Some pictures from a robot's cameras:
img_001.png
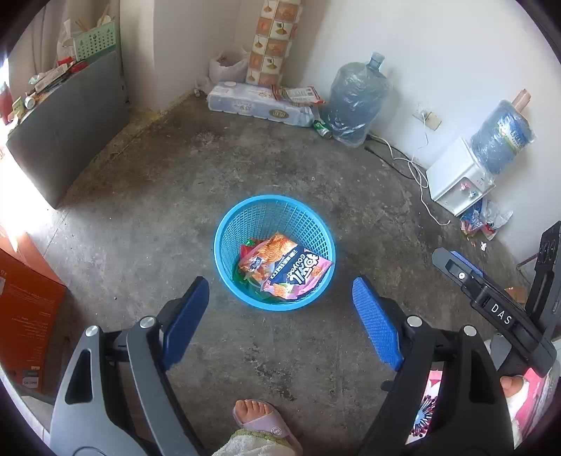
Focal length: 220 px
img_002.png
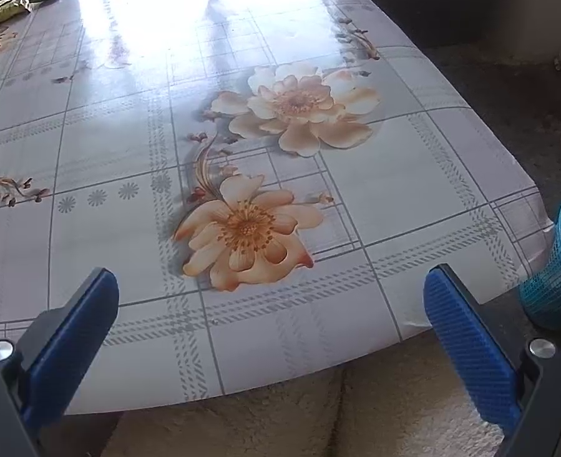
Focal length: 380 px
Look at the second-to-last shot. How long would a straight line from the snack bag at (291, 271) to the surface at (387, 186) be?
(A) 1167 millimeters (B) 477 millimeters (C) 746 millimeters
C
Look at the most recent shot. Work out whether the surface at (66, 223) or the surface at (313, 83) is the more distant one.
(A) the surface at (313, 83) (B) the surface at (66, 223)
A
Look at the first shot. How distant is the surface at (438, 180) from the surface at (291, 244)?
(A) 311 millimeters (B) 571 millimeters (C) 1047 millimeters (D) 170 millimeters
C
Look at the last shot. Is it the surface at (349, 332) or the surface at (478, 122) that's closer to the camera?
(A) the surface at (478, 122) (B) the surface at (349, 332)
B
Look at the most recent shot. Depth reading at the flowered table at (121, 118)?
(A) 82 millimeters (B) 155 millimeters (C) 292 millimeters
C
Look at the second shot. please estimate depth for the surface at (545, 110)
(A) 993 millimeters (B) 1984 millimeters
A
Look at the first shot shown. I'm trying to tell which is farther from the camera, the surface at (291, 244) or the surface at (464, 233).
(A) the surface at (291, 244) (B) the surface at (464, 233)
B
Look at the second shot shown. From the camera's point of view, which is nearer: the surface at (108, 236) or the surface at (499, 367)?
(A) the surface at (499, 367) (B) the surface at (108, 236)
A
